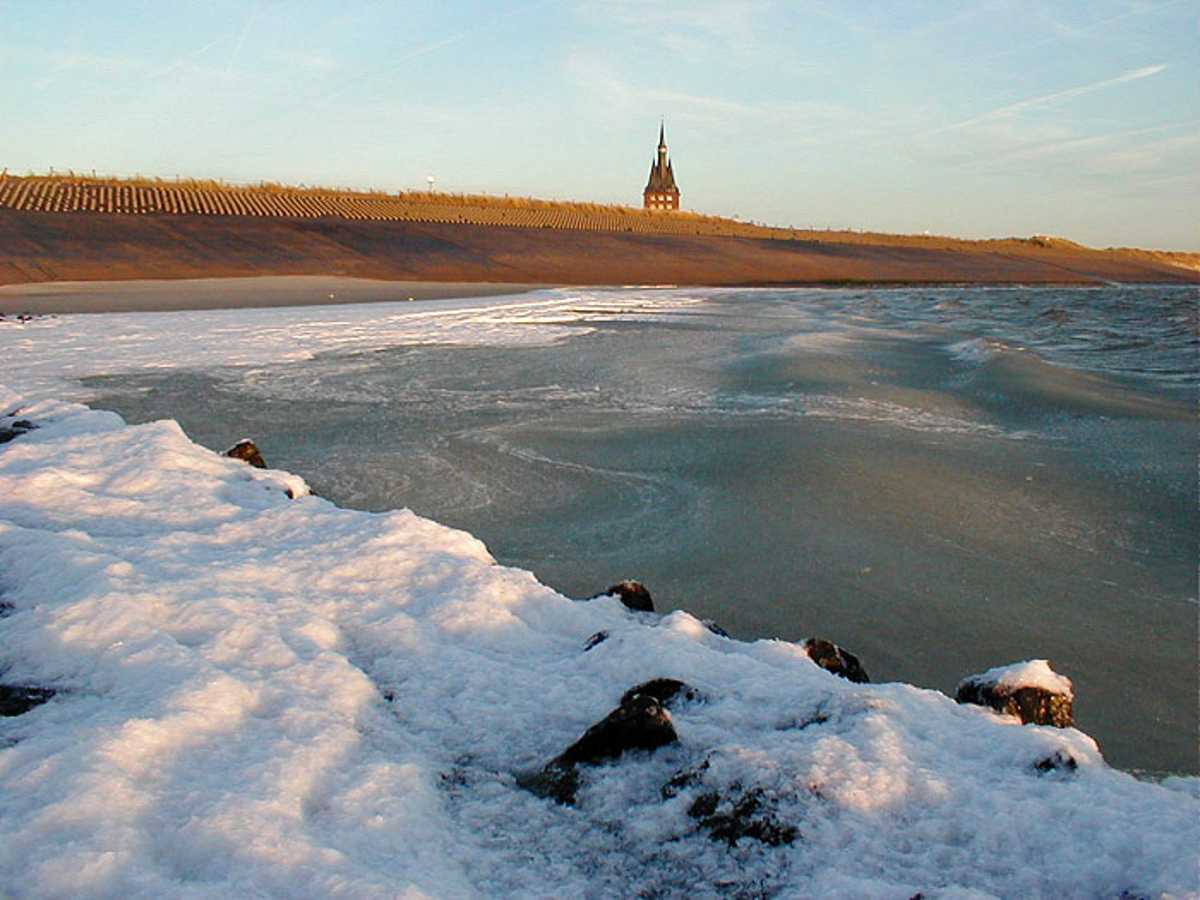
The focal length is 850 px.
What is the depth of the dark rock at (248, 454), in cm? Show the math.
Endpoints: (225, 451), (267, 466)
Physical span ~ 22.9 cm
Span in the image = sqrt((267 - 225)**2 + (466 - 451)**2) = 45 px
Distance = focal length * physical span / span in the image = 850 * 22.9 / 45 = 432.6 cm
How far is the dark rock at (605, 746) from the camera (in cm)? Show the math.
Endpoints: (530, 792), (668, 711)
Physical span ~ 34.8 cm
Span in the image = sqrt((668 - 530)**2 + (792 - 711)**2) = 160 px
Distance = focal length * physical span / span in the image = 850 * 34.8 / 160 = 184.9 cm
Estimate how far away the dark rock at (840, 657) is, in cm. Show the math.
Endpoints: (802, 643), (869, 680)
Physical span ~ 22.7 cm
Span in the image = sqrt((869 - 802)**2 + (680 - 643)**2) = 77 px
Distance = focal length * physical span / span in the image = 850 * 22.7 / 77 = 250.6 cm
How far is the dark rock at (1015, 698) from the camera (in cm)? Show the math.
Endpoints: (958, 685), (1074, 699)
Physical span ~ 29.8 cm
Span in the image = sqrt((1074 - 958)**2 + (699 - 685)**2) = 117 px
Distance = focal length * physical span / span in the image = 850 * 29.8 / 117 = 216.5 cm
